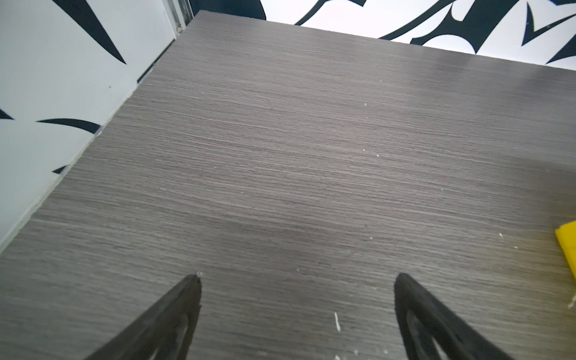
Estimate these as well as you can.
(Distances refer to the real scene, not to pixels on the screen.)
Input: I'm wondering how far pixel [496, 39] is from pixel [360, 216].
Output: about 42.6 cm
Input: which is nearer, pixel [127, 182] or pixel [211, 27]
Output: pixel [127, 182]
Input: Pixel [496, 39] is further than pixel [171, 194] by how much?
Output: about 16.9 cm
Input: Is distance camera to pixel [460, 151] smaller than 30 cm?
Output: yep
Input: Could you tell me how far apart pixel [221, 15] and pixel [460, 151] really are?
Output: about 42.7 cm
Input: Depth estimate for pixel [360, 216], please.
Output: about 17.8 cm
